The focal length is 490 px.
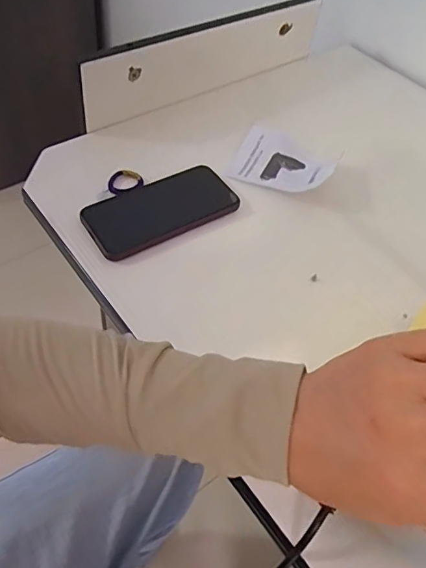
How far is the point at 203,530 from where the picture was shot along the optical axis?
1072 millimetres

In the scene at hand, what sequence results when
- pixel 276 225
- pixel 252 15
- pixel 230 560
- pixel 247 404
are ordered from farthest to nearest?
pixel 230 560 → pixel 252 15 → pixel 276 225 → pixel 247 404

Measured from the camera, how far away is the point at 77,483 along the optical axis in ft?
1.870

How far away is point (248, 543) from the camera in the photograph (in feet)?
3.452

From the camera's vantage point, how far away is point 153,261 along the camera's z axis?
1.625 ft

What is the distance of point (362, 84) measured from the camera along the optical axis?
2.436 feet

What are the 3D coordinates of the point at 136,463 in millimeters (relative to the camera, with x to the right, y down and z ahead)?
(-92, 213, 595)

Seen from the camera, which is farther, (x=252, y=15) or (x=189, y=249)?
(x=252, y=15)

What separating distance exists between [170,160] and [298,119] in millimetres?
185

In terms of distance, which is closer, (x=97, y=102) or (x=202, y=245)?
(x=202, y=245)

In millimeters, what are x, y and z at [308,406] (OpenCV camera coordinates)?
(49, 63, 261)

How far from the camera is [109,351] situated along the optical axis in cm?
30.1

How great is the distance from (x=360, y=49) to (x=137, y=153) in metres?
0.474

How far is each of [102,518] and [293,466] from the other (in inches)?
15.12

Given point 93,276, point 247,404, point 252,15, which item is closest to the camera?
point 247,404

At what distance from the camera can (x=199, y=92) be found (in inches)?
25.99

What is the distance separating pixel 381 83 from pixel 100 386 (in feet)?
2.216

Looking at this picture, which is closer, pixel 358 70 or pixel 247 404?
pixel 247 404

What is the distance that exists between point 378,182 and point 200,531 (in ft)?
2.747

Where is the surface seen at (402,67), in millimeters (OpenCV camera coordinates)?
(322, -367, 824)

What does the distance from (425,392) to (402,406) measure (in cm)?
1.2

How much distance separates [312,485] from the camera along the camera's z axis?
0.254 meters

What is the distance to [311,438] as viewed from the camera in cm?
24.7
